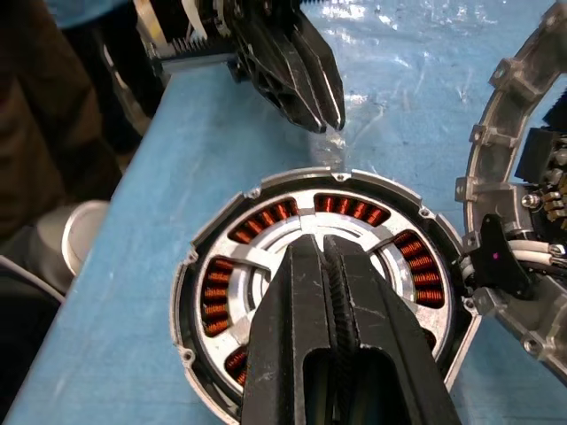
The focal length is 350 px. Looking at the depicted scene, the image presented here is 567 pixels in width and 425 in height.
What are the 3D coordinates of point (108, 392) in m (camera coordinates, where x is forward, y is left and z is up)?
(0.142, 0.070, -0.074)

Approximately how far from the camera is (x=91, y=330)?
0.161 metres

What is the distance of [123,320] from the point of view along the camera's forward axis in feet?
0.533

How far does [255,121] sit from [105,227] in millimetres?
119

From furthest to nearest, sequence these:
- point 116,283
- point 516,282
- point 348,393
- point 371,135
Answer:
point 371,135, point 116,283, point 516,282, point 348,393

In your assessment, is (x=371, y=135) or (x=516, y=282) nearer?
(x=516, y=282)

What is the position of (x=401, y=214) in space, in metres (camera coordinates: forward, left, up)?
(0.119, -0.042, -0.001)

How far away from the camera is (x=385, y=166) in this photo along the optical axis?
0.200 meters

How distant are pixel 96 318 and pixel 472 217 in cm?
16.5

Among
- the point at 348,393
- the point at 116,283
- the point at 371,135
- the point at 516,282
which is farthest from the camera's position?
the point at 371,135

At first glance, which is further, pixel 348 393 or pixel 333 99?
pixel 333 99

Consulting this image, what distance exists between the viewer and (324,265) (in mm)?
83

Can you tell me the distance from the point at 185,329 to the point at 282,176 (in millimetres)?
64

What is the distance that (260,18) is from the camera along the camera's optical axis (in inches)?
6.19

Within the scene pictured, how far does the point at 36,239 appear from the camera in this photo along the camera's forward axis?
0.961ft

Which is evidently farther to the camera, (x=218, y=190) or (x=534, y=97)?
(x=218, y=190)

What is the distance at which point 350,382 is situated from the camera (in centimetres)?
6.1

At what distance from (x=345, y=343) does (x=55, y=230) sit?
0.312 meters

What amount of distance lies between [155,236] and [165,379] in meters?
0.078

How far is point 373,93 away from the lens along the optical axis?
0.802ft

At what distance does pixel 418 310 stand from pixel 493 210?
0.121 feet

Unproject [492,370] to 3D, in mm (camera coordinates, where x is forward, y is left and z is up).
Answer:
(128, -78, -58)

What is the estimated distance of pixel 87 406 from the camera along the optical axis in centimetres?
14.0
